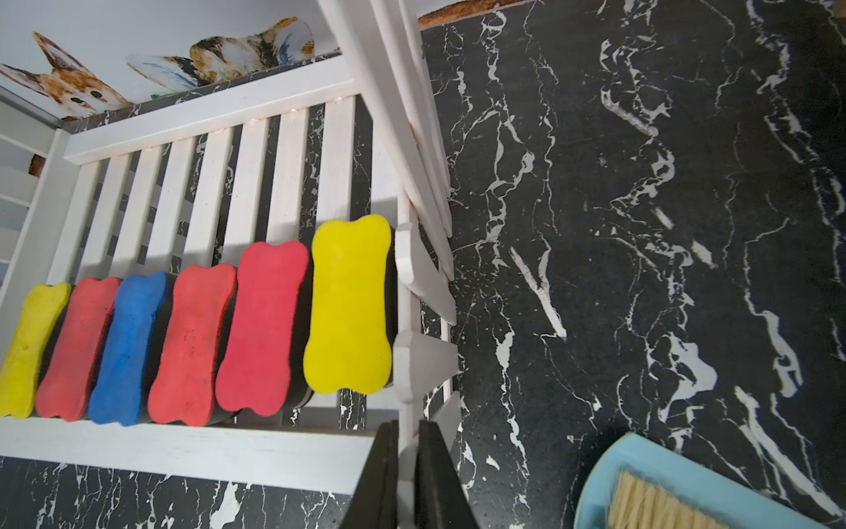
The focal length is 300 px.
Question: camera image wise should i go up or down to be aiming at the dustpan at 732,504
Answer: down

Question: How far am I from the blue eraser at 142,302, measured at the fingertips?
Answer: 160 mm

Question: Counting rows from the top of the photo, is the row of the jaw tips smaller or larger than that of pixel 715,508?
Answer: smaller

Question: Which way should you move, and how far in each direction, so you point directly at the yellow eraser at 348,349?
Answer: left 27 mm, up 4 mm

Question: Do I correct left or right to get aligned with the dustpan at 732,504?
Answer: right

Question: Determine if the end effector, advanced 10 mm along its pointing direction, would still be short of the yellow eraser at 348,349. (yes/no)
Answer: yes

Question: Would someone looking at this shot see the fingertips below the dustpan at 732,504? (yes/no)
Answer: no

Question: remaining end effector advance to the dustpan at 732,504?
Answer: 42 mm

